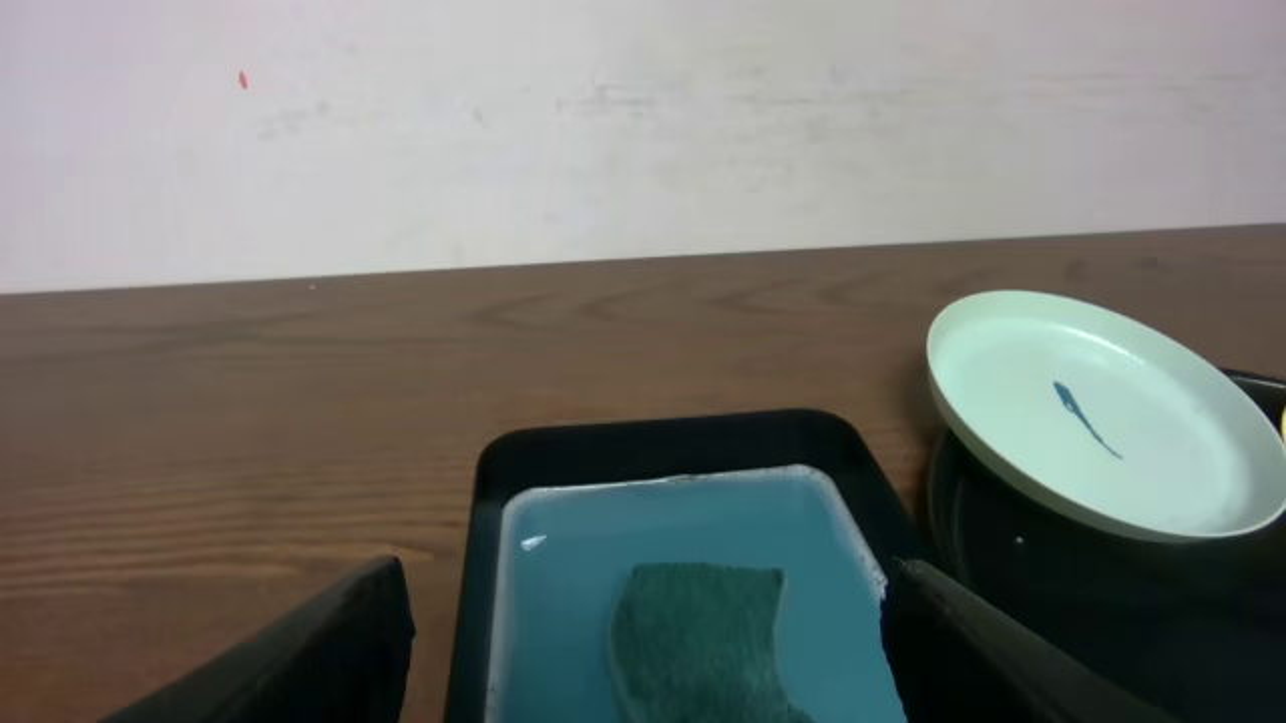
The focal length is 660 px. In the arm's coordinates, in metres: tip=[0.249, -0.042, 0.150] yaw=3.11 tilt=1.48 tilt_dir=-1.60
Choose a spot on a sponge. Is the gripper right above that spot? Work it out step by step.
Sponge: at (700, 643)
Spot straight below the gripper: below the picture
Offset right in the picture ≈ 0.021 m
Offset up in the picture ≈ 0.089 m
Picture right, in the arm's axes = (cos(yaw), sin(yaw)) = (cos(3.11), sin(3.11)) = (-1.000, 0.032)
Picture up, in the arm's axes = (-sin(yaw), cos(yaw)) = (-0.032, -1.000)
Move = offset right * picture right + offset up * picture up = 0.021 * (-1.000, 0.032) + 0.089 * (-0.032, -1.000) = (-0.024, -0.088) m
Goal = tip + move = (0.249, -0.042) + (-0.024, -0.088) = (0.225, -0.130) m
Length of the move = sqrt((-0.024)^2 + (-0.088)^2) = 0.091 m
Lined up (within 0.02 m)? 0.091 >= 0.02, so no
